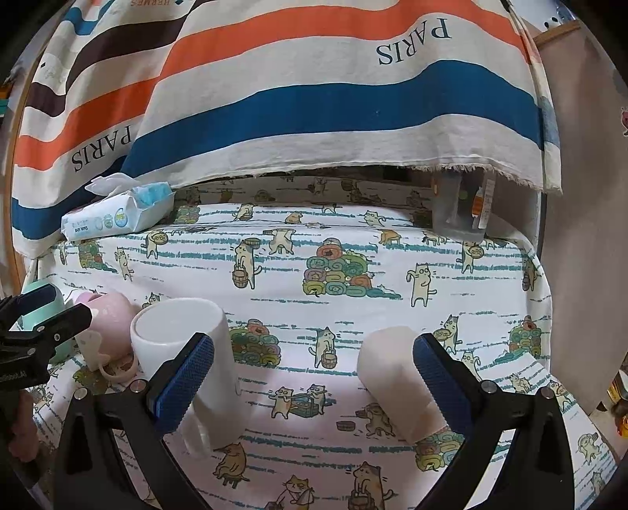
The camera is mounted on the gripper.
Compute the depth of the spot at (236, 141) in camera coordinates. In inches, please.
Approximately 11.0 inches.
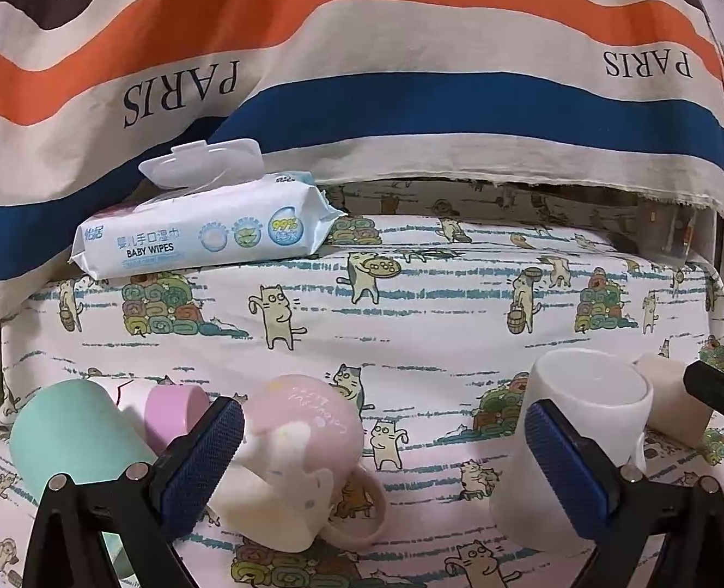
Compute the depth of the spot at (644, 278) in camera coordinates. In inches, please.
Approximately 10.7 inches.
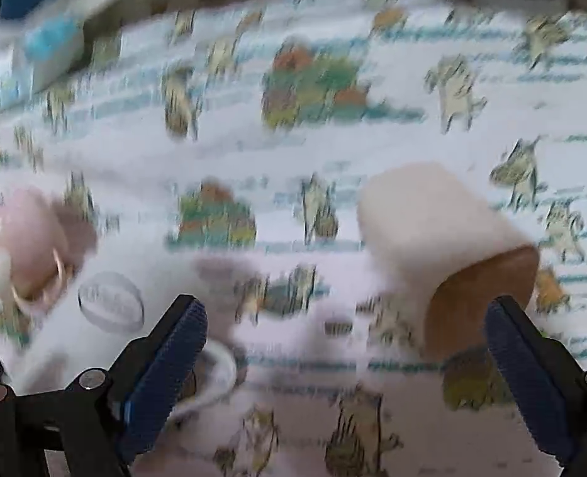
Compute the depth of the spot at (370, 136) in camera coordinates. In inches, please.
Approximately 10.2 inches.
